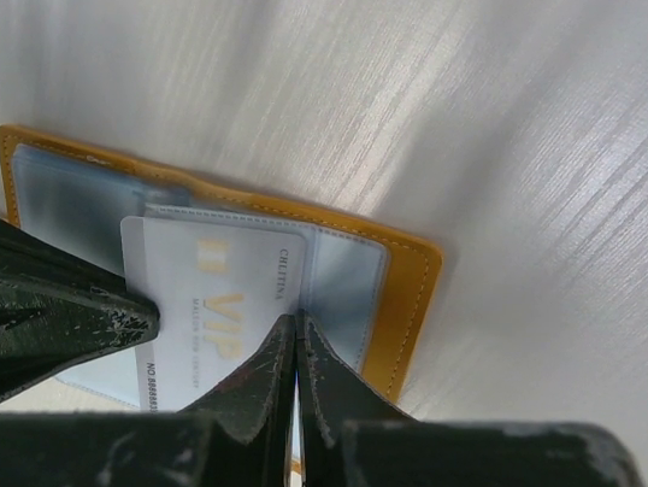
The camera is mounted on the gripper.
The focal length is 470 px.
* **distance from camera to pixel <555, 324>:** 4.9 in
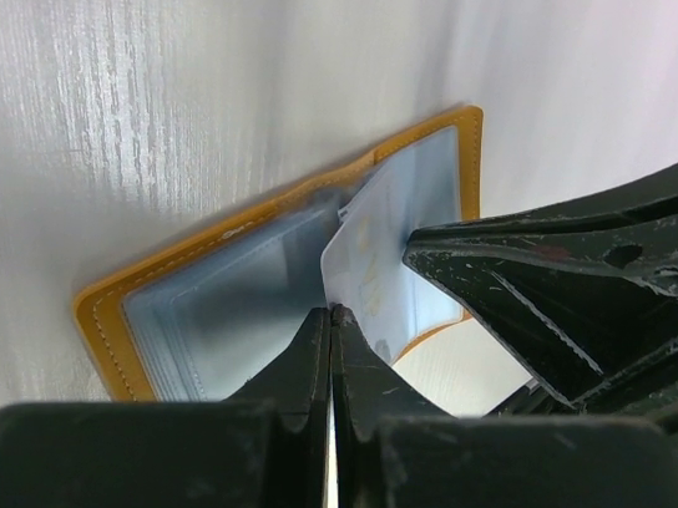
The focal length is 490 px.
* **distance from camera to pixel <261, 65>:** 4.8 in
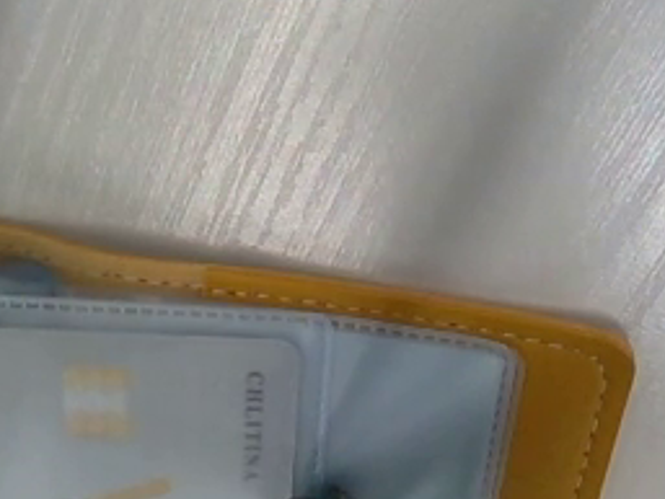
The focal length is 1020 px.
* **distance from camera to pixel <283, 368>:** 5.3 in
